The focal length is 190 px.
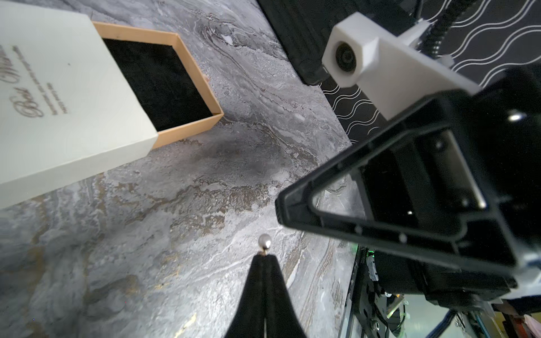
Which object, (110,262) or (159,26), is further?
(159,26)

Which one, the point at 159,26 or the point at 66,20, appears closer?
the point at 66,20

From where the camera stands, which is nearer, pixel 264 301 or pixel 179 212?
pixel 264 301

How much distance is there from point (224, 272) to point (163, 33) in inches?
8.18

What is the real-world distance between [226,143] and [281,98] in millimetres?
176

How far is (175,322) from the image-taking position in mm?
127

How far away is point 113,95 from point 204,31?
19.7cm

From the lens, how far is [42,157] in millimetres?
88

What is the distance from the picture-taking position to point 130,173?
0.141 metres

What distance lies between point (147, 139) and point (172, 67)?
0.285 feet

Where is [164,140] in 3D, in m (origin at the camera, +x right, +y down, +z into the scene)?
(-0.082, -0.015, 0.152)

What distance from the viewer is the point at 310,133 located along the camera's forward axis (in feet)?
1.247

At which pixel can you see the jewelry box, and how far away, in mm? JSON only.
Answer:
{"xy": [67, 102], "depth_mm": 101}

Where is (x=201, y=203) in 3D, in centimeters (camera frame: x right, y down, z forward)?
(-5.8, 3.6, 17.0)

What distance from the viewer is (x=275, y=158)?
0.271m

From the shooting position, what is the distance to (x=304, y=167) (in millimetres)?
317

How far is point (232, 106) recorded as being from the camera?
0.814 ft

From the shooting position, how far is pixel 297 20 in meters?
0.401
